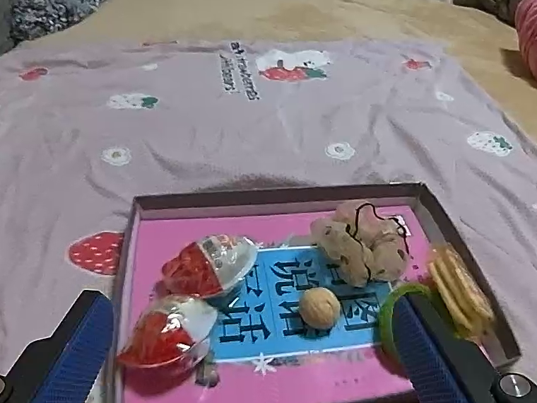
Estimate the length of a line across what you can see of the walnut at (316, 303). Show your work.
Actual span: about 3.7 cm
Edge pixels: (308, 288), (331, 329)
Span in the image = sqrt((331 - 308)^2 + (329 - 288)^2) = 47 px
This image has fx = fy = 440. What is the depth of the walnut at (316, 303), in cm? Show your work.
Distance = focal length * actual span / span in the image = 440 * 3.7 / 47 = 34.6 cm
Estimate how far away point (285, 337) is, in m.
0.328
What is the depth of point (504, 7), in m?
1.373
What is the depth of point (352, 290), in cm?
37.1
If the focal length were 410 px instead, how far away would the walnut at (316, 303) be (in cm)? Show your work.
Distance = focal length * actual span / span in the image = 410 * 3.7 / 47 = 32.3 cm
